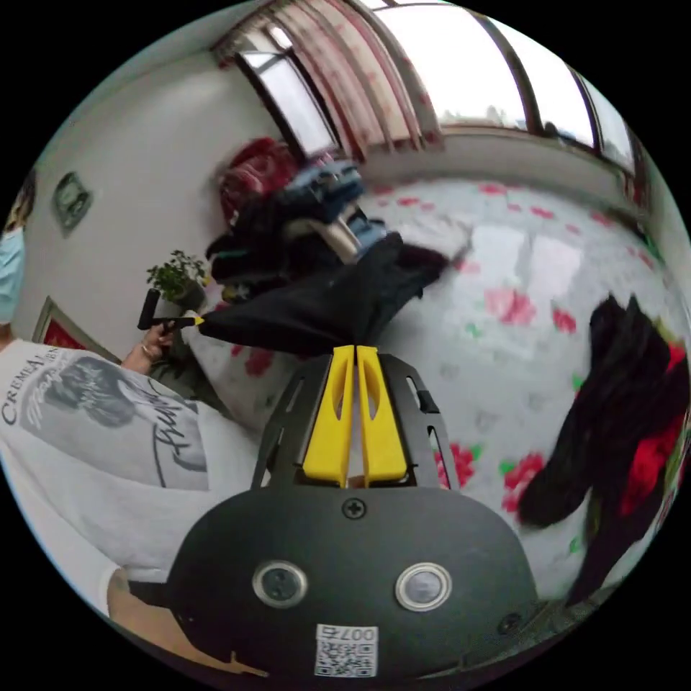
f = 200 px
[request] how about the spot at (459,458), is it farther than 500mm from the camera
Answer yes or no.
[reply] no
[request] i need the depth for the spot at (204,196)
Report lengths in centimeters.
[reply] approximately 115.2cm
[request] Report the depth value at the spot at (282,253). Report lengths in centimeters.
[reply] approximately 75.6cm
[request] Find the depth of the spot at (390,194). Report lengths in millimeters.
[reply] approximately 1132mm
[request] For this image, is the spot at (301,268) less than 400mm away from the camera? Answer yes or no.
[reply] no
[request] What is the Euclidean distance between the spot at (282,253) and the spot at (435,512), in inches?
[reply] approximately 35.0in
